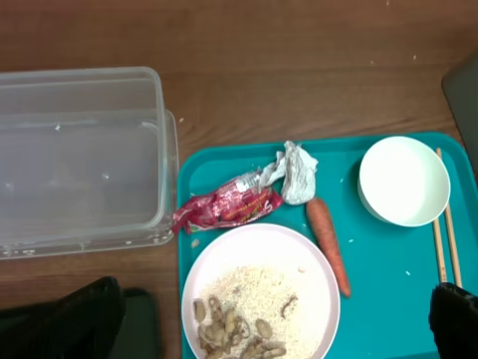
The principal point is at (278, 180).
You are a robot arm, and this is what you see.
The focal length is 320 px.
Could you estimate how far the red wrapper is from the gripper's fingertips in each direction? Please give signed x, y, z in meters, where the axes are x right, y down, z forward. Answer: (-0.047, -0.005, 0.320)
How is the carrot positioned relative to the gripper's fingertips? Answer with x, y, z in meters, where the camera axes are x right, y down, z forward. Answer: (0.052, 0.007, 0.316)
